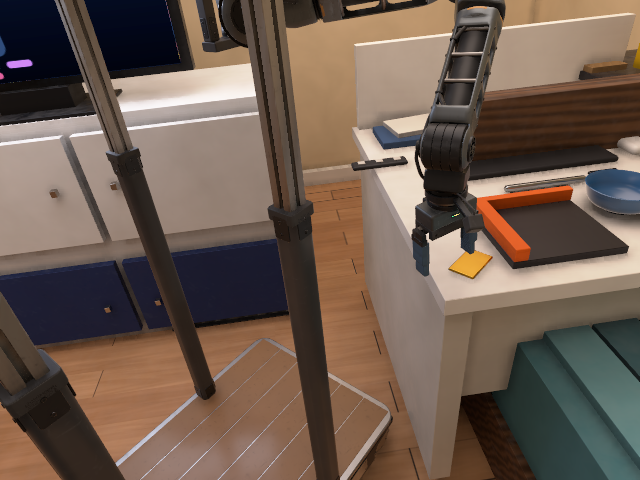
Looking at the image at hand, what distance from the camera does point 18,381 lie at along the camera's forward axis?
42.7 centimetres

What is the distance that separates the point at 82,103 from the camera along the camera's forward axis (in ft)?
4.895

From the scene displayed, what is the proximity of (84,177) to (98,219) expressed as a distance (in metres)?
0.167

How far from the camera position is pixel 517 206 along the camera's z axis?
1.040m

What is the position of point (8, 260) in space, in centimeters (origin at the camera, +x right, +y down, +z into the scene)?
(-116.9, 7.7, 164.9)

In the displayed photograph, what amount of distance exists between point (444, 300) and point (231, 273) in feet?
3.607

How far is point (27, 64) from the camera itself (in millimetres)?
1382

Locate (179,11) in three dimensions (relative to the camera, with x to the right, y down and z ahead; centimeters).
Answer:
(-43.7, -71.1, 136.6)

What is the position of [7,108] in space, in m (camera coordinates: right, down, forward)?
(-1.023, -0.430, 1.437)

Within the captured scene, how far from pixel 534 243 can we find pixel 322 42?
2.050 m

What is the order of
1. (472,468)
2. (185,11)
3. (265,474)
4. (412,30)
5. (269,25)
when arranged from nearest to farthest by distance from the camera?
(269,25), (265,474), (472,468), (185,11), (412,30)

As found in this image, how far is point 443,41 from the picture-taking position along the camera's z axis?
1489mm

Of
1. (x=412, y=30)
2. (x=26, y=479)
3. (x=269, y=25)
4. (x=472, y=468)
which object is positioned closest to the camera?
(x=269, y=25)

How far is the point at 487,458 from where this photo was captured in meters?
1.270

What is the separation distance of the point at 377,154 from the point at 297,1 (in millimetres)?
681

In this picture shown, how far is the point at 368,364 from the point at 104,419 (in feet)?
3.191

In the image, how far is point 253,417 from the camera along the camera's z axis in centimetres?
135.9

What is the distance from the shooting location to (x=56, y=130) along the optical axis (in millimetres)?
1415

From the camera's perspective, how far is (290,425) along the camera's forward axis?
4.347 feet

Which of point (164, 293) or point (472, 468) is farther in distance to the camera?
point (472, 468)

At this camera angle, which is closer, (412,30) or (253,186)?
(253,186)

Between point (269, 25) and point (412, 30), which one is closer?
point (269, 25)

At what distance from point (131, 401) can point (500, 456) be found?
1.260m
